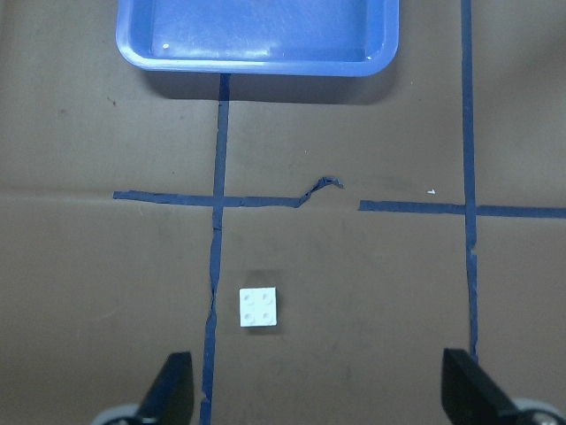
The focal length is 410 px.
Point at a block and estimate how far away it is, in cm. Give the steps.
Pixel: (258, 301)
Edge pixels: (258, 288), (258, 326)
Size in pixels = 326 - 288 = 38 px
True size ≈ 3.3 cm
Distance from the camera = focal length * true size / size in pixels = 410 * 3.3 / 38 = 35.6 cm
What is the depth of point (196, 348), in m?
0.375
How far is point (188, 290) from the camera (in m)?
0.382
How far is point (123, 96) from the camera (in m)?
0.410
